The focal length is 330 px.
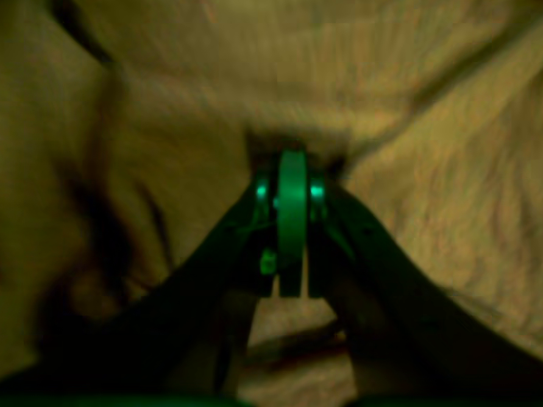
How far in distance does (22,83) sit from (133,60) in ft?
0.112

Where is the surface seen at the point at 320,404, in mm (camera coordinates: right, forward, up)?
(24, 160, -98)

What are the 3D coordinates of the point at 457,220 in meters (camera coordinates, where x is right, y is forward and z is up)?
(0.078, 0.133, -0.007)

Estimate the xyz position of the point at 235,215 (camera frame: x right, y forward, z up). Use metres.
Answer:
(-0.009, 0.086, -0.003)

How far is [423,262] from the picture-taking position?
0.454 ft

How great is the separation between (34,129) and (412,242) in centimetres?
14.3

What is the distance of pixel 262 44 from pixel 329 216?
0.066 metres

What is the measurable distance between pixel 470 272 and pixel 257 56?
126 mm

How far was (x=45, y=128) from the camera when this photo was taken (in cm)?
11.4

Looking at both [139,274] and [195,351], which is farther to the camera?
[139,274]

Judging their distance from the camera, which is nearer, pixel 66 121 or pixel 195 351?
pixel 195 351

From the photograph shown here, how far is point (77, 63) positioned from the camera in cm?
10.9

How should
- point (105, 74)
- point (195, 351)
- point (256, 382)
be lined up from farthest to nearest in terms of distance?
point (256, 382) → point (105, 74) → point (195, 351)

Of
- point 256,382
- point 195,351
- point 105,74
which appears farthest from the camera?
point 256,382

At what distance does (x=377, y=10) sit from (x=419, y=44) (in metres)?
0.019

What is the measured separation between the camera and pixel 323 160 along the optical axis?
12.5 centimetres

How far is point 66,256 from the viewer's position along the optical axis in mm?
131

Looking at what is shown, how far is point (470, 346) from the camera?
0.049 m

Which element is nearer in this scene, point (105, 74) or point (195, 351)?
point (195, 351)

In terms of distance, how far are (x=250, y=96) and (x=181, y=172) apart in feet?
0.120

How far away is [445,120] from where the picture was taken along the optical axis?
12.0 cm

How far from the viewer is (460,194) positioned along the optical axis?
130 millimetres

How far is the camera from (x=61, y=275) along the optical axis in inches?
5.25
